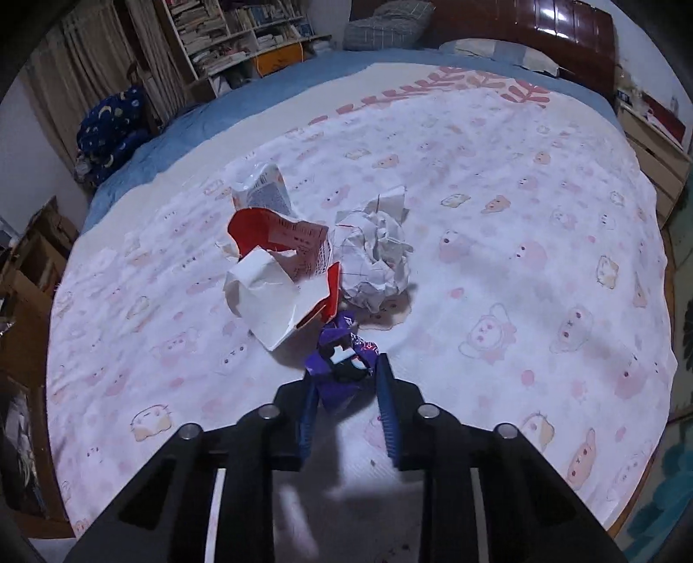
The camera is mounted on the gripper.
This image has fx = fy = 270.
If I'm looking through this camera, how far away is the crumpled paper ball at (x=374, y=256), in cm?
13.3

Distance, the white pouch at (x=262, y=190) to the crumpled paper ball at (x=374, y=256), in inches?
4.6

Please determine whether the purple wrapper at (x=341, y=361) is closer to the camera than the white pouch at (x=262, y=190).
yes

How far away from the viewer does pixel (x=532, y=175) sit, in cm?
20.5

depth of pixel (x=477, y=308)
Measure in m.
0.134

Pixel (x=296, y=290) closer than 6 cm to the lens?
no

